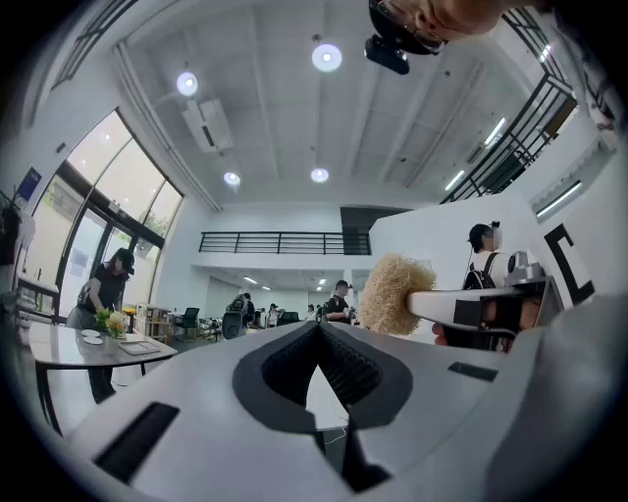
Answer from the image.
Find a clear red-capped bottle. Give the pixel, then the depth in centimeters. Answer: clear red-capped bottle not visible
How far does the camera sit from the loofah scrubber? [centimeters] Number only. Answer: 15
